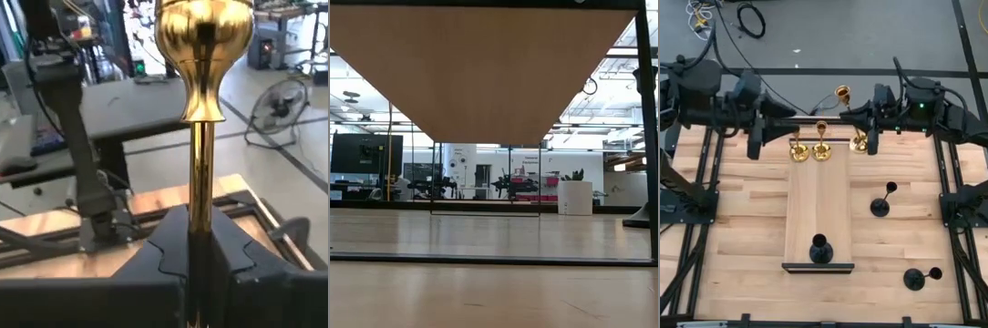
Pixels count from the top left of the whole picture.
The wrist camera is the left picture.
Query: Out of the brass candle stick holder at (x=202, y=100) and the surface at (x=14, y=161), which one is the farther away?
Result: The surface at (x=14, y=161).
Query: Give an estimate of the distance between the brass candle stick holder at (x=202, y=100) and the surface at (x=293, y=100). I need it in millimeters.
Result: 2864 millimeters.
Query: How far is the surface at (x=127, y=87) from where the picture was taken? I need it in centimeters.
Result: 131.3 centimeters.
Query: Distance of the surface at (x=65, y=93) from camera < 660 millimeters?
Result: Yes.
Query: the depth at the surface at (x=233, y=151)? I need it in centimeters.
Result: 270.7 centimeters.
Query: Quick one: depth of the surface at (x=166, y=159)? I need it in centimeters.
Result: 274.1 centimeters.
